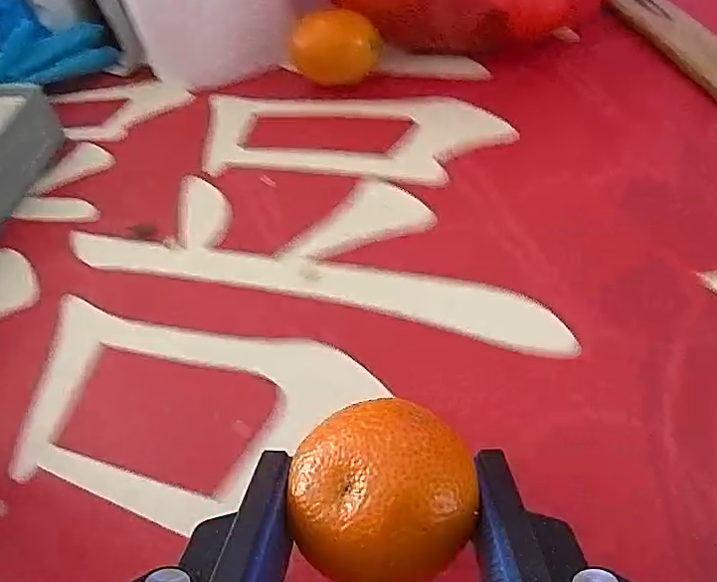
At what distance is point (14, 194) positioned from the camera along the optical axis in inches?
9.57

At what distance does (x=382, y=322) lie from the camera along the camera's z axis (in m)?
0.177

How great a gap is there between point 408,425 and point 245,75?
215 millimetres

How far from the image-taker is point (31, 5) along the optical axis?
29.8 cm

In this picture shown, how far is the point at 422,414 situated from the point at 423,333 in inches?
2.50

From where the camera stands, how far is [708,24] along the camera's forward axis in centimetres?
24.4

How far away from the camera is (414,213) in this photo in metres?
0.199

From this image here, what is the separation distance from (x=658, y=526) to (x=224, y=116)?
0.225 meters

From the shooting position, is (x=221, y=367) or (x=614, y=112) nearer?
(x=221, y=367)

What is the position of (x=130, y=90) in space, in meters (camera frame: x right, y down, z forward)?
(-0.118, -0.104, 0.289)

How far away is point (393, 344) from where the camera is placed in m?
0.171

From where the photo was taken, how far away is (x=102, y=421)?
0.569 feet

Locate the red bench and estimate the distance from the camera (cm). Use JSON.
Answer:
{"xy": [676, 427], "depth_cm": 14.0}

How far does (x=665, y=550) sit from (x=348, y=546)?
0.082 metres

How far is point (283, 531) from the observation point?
3.93 inches

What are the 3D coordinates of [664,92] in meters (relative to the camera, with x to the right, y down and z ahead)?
(0.123, -0.082, 0.217)

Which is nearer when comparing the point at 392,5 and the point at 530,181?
the point at 530,181

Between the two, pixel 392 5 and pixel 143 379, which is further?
pixel 392 5
